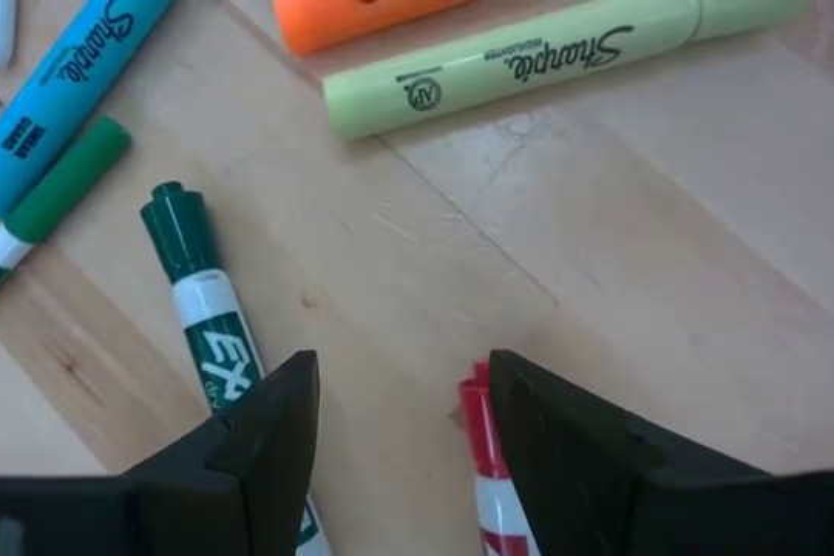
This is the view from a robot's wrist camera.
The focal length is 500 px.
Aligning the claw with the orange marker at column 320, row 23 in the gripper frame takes 2 centimeters left and 7 centimeters up.
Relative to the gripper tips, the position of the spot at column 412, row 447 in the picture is lower.
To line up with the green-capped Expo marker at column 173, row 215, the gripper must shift left.
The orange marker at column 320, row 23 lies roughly 9 centimeters from the fingertips.
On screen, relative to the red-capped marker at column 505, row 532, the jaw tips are higher.
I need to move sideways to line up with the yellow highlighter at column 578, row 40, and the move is 4 centimeters right.
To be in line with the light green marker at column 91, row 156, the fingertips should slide 9 centimeters left.
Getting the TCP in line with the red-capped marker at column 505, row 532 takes 3 centimeters right and 4 centimeters down.
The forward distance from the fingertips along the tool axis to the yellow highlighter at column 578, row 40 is 4 centimeters.
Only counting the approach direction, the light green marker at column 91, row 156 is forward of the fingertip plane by 6 centimeters.
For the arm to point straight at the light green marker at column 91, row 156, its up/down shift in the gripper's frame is 4 centimeters up.
